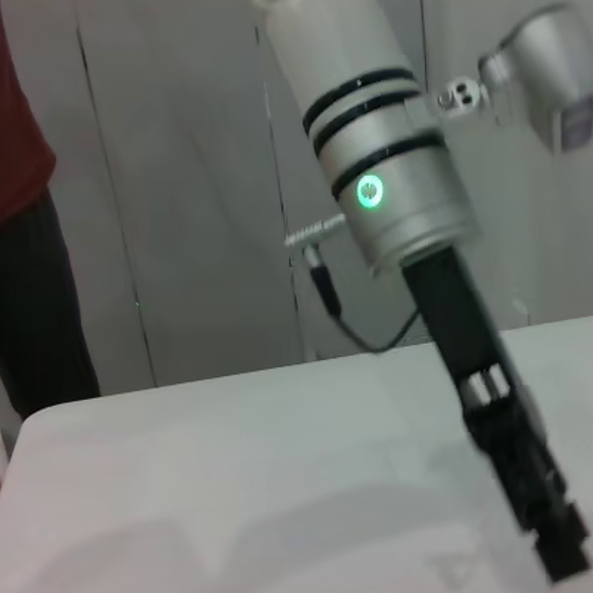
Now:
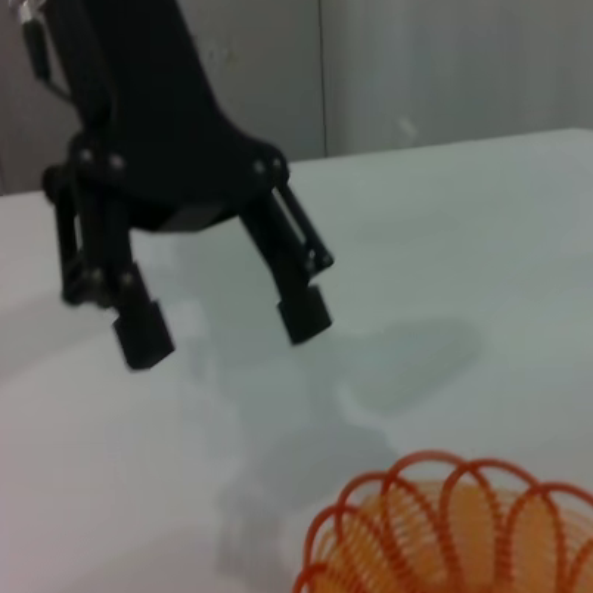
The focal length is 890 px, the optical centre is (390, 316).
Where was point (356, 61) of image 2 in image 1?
[468, 246]
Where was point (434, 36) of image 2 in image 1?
[538, 221]
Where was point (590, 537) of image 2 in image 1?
out of view
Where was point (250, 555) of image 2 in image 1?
out of view
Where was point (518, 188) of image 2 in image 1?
out of view
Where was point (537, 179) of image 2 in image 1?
out of view
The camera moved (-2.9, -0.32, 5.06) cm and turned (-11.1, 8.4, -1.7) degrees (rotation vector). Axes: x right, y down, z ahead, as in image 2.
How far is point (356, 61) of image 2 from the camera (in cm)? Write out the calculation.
In image 1: (468, 246)
Lens distortion: small
Without the rotation = (468, 246) rotated by (11.1, -8.4, 1.7) degrees = (342, 68)
Disparity in x = 342 − 356 = -14 px
Pixels from centre = 342 − 390 = -48 px
Depth = (focal length × move right − pixels from centre × move ahead) ÷ disparity = (890 × (-2.9) − (-48) × 5.06) ÷ (-14) = (-2581 − (-242.88)) ÷ (-14) = -2338.12 ÷ (-14) = 167.0 cm
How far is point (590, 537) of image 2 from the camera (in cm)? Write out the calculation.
In image 1: out of view, so can't triangulate
Depth ≈ 33.1 cm
